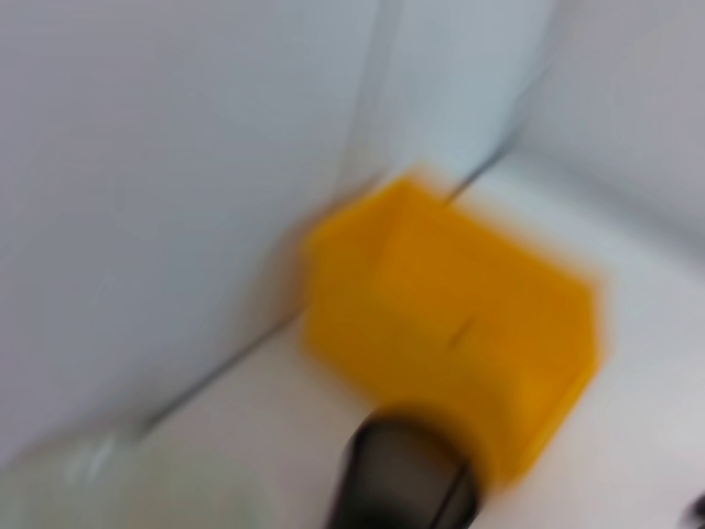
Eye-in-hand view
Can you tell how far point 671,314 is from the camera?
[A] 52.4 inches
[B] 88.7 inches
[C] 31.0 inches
[C]
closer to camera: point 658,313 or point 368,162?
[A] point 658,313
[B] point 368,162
[B]
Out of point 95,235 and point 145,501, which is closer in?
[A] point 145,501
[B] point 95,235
[B]
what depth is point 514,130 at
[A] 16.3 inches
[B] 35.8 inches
[B]
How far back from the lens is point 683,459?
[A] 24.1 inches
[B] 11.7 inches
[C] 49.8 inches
[A]
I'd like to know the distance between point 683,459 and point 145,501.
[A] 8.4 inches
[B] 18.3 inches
[B]
